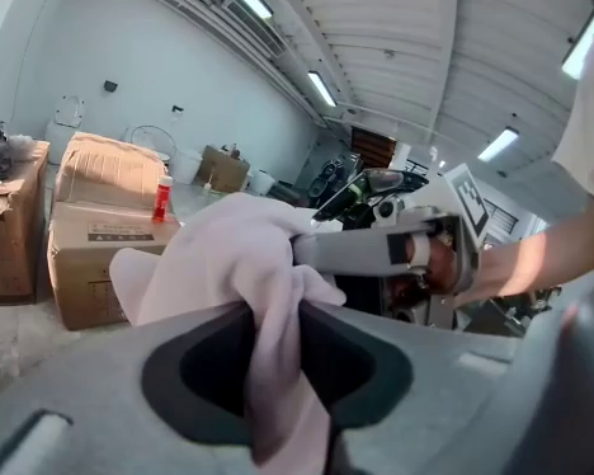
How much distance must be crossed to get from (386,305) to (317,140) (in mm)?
6187

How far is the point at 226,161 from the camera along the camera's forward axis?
10.126 feet

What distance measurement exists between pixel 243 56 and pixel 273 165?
301.7cm

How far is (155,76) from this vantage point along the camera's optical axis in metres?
1.78

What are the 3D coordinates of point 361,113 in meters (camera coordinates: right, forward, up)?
(1.605, 3.929, 2.889)

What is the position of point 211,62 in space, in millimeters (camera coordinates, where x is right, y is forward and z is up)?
(-1419, 2271, 2982)

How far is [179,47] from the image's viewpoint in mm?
1734

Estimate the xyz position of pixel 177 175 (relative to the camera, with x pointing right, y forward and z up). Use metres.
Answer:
(-1.909, 2.591, 0.951)

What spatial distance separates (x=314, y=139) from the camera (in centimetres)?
601.4

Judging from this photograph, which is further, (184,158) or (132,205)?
(184,158)

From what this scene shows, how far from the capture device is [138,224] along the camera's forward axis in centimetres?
66.8

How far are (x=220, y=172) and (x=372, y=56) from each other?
3103 millimetres

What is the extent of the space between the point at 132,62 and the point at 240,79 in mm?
2038

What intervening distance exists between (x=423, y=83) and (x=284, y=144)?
151.69 inches

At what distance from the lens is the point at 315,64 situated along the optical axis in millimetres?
2714

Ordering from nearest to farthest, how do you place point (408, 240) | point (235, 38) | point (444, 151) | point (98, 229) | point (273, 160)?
1. point (408, 240)
2. point (98, 229)
3. point (235, 38)
4. point (444, 151)
5. point (273, 160)

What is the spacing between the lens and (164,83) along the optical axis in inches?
76.65

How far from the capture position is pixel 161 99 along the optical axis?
2.09 metres

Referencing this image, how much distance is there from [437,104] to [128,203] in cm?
362.2

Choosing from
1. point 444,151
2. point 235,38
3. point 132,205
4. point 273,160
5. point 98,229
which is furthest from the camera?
point 273,160

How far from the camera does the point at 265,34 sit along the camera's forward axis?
1.97 metres

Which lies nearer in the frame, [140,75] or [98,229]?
[98,229]

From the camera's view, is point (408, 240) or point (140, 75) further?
point (140, 75)
